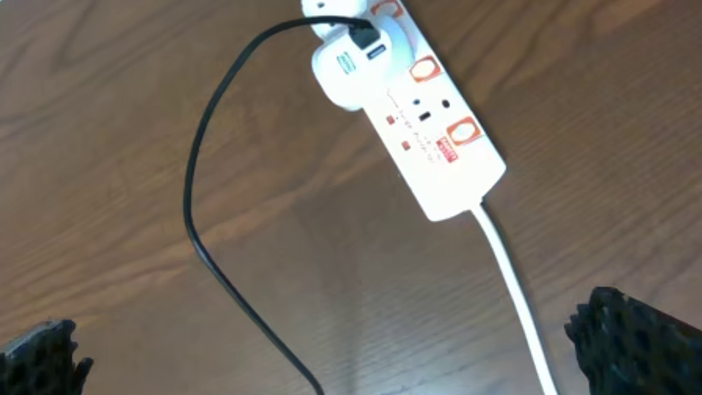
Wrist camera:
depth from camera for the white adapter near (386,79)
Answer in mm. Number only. 354
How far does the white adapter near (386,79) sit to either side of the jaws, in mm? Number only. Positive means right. +53
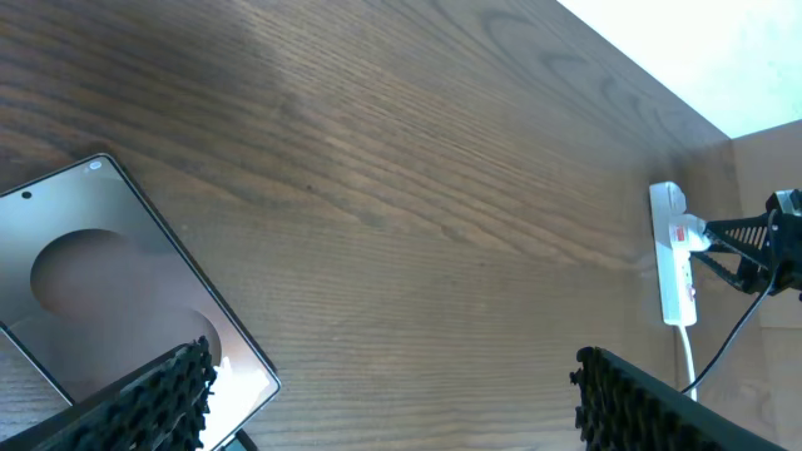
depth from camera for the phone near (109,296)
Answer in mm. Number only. 198
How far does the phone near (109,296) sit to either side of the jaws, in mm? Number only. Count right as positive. -144
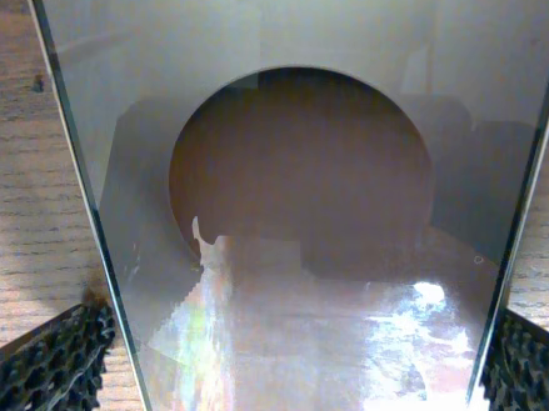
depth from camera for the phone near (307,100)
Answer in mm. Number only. 65
